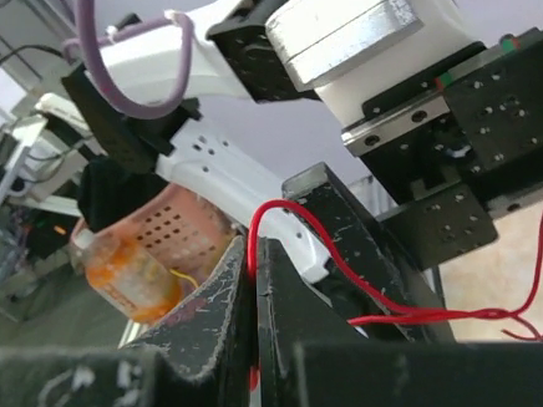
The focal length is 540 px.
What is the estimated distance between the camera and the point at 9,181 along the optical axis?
658mm

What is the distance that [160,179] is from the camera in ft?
3.314

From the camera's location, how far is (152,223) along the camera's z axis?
91.2cm

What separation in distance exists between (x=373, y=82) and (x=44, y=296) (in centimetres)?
377.8

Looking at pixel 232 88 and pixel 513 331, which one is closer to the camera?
pixel 232 88

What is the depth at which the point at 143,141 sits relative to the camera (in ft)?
1.633

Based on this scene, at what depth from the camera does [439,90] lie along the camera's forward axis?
195 mm

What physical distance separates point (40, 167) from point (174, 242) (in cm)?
25.1

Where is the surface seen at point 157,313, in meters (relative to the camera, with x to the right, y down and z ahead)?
(-0.193, 0.184, 0.925)

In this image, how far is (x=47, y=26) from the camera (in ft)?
2.417

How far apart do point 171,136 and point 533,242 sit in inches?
15.80

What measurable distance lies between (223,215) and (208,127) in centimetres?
43.4

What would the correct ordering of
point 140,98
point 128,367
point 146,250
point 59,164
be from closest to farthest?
point 128,367
point 140,98
point 59,164
point 146,250

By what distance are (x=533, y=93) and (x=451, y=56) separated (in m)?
0.032

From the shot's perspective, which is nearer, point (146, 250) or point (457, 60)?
point (457, 60)

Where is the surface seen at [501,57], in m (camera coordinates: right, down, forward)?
(0.079, -0.050, 0.181)

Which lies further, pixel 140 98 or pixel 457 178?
pixel 140 98

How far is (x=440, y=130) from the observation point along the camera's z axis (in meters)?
0.217

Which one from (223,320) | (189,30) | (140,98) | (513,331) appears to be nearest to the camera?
(223,320)

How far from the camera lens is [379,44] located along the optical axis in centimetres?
17.0

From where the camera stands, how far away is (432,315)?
224mm

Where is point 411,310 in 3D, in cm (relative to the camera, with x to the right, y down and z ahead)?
(5.6, 4.2, 21.6)

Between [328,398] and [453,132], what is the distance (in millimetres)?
201
